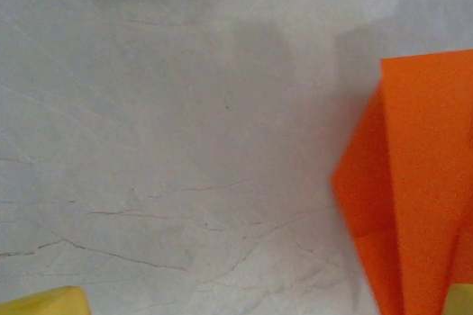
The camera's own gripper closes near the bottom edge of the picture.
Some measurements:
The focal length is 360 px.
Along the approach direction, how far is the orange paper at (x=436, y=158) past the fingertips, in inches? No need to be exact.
4 in.
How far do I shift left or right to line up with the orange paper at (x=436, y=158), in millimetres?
Right by 94 mm.
